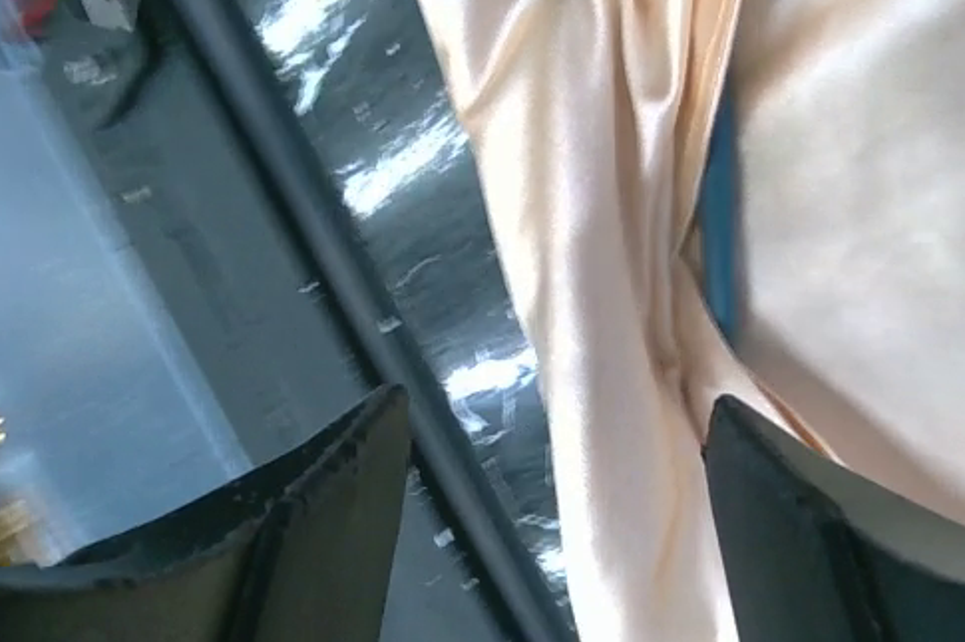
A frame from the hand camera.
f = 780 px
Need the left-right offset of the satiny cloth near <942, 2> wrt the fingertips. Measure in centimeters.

My estimate is 7.7 cm to the right.

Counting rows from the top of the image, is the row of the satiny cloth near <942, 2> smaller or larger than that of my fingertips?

The row number is smaller for the satiny cloth near <942, 2>.

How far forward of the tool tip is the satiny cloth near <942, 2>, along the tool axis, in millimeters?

60 mm.

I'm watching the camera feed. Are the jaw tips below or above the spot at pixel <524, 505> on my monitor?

In the picture, the jaw tips are above the spot at pixel <524, 505>.

